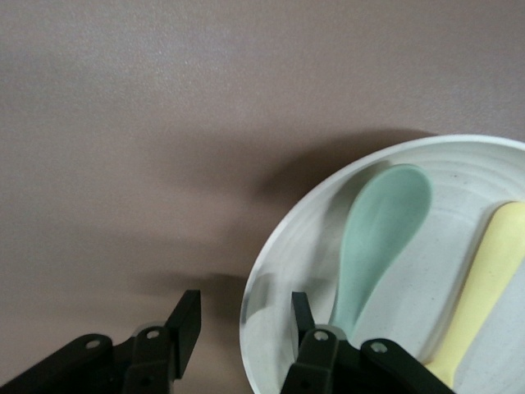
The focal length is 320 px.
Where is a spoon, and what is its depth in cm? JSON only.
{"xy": [389, 209], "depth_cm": 15.3}
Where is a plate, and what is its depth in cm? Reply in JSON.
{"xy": [477, 171], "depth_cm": 15.5}
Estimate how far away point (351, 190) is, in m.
0.154
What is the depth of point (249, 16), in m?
0.146
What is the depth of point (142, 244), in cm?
17.0
